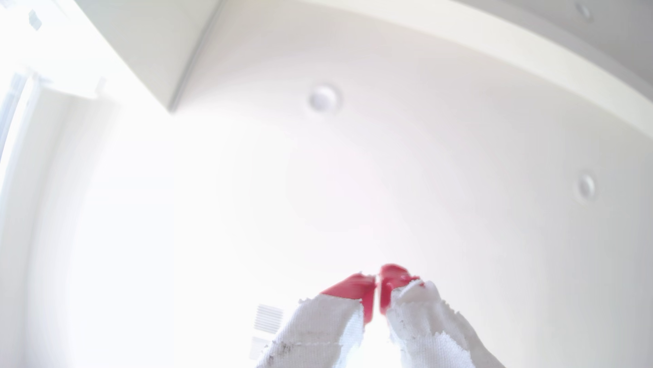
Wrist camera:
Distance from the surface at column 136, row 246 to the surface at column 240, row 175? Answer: 8.5 inches
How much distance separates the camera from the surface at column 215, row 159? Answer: 24.1 inches
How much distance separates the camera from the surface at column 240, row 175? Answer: 24.0 inches
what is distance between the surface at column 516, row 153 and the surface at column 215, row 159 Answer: 18.4 inches
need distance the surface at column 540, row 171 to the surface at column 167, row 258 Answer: 24.0 inches
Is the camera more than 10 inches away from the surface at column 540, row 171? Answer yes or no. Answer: yes
